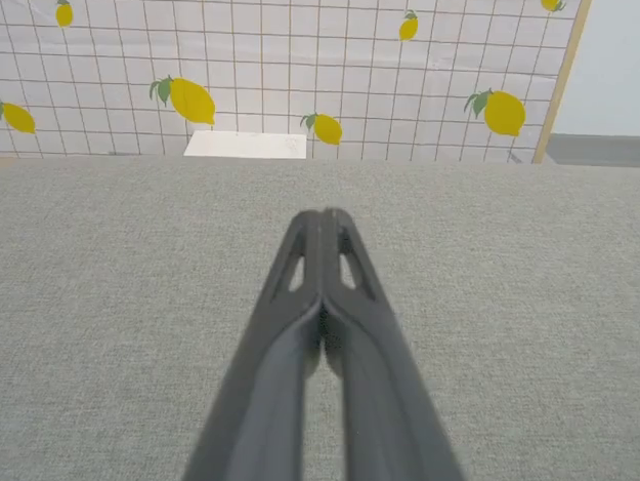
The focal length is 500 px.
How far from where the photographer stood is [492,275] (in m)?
0.33

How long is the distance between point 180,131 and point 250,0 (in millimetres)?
290

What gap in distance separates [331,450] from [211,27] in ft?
2.56

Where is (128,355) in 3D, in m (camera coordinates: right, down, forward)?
(-0.103, 0.061, 0.271)

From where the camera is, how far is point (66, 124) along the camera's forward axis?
3.082 ft

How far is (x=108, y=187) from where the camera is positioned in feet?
1.33

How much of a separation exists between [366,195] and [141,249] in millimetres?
177

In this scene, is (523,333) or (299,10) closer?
(523,333)

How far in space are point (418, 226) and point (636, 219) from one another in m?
0.17

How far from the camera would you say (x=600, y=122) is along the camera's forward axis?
3.740ft

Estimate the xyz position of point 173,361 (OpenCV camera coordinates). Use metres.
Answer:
(-0.078, 0.063, 0.268)

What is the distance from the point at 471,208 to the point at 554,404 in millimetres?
172

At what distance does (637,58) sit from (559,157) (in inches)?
10.11

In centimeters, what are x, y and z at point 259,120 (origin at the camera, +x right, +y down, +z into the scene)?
(-11.8, -23.3, 94.4)

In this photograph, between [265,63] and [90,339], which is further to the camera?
[265,63]

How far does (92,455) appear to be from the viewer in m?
0.23

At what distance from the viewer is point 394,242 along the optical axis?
35.2 centimetres

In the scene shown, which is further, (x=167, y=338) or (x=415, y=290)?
(x=415, y=290)

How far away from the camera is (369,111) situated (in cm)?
93.4

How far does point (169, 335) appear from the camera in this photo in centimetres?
28.1

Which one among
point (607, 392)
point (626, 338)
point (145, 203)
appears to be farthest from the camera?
point (145, 203)

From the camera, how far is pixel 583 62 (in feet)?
3.44

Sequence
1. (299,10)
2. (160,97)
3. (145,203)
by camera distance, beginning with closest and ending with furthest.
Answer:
1. (145,203)
2. (299,10)
3. (160,97)
